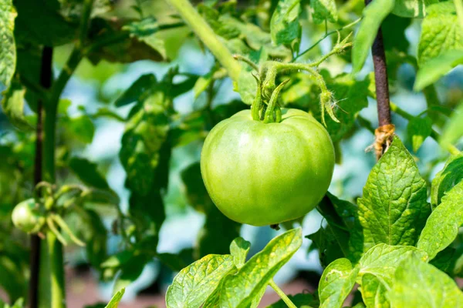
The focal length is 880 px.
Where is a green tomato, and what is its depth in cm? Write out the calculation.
Location: (267, 167)
Opposite edges: (202, 176), (333, 158)
Apparent size = √((333 - 202)² + (176 - 158)²) = 132 px
Physical size ≈ 7.2 cm
Distance from the camera = focal length × physical size / apparent size = 880 × 7.2 / 132 = 48.0 cm
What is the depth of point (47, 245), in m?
0.69
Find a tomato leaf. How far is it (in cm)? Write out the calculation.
Location: (392, 202)
Opposite edges: (356, 258), (404, 147)
Apparent size = √((404 - 356)² + (258 - 147)²) = 121 px
Physical size ≈ 6.7 cm
Distance from the camera = focal length × physical size / apparent size = 880 × 6.7 / 121 = 48.7 cm
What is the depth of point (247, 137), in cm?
47.3
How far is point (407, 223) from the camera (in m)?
0.49
